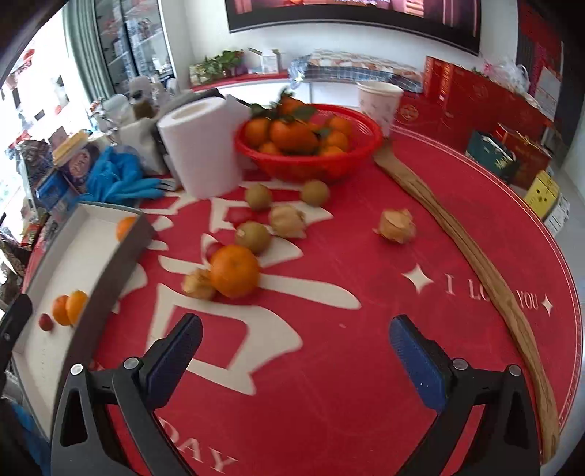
In camera coordinates, the paper roll near x=199, y=147 has a depth of 0.190 m.
In camera coordinates, the long wooden stick near x=475, y=256 has a depth of 0.161 m.
In camera coordinates, the tray near x=110, y=264 has a depth of 0.155 m.
In camera coordinates, the paper cup near x=378, y=101 has a depth of 0.253 m.
In camera coordinates, the spot at x=318, y=75 has a depth of 1.094 m.
In camera coordinates, the spot at x=151, y=369 has a depth of 0.060 m.
The real-world distance between the paper cup near x=378, y=101 and the spot at x=318, y=75 is approximately 1.214 m.
Measured in 3D, the distance from the paper roll near x=199, y=147 to the long wooden stick near x=475, y=256 is 0.285 m.
